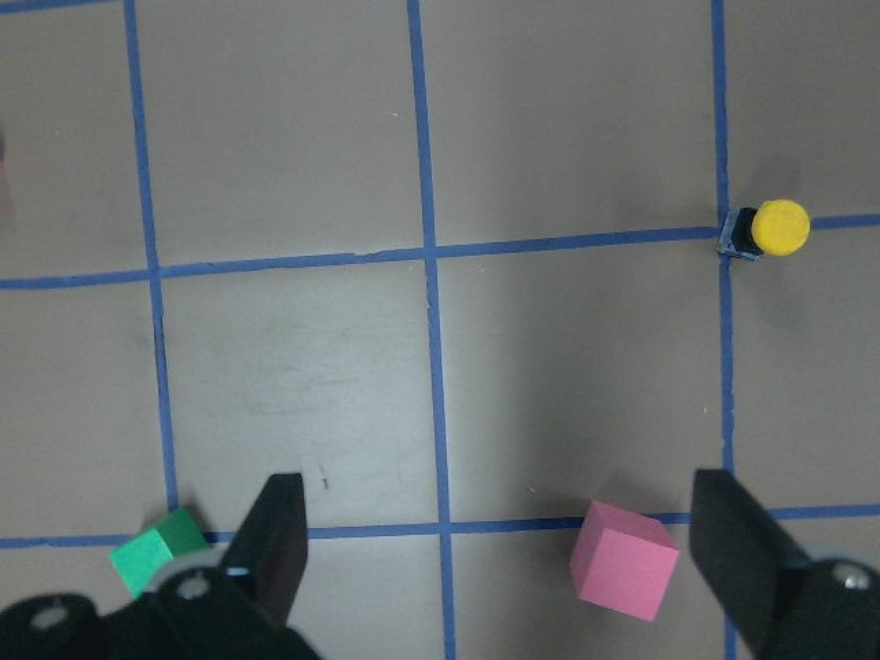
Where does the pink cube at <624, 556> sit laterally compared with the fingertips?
Roughly 112 mm right.

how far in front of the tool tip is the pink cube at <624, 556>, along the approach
Approx. 290 mm.

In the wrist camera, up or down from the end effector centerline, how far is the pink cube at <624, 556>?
195 mm down relative to the gripper axis.

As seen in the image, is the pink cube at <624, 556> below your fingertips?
Yes.

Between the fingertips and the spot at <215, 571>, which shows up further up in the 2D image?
In the 2D image, the fingertips appear further up.

